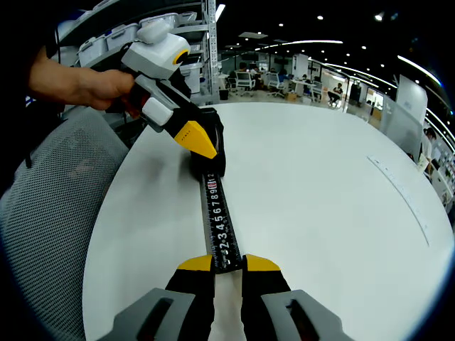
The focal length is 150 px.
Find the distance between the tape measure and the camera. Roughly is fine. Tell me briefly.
Somewhere near 109 mm.
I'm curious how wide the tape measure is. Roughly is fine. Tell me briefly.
Roughly 24 mm.
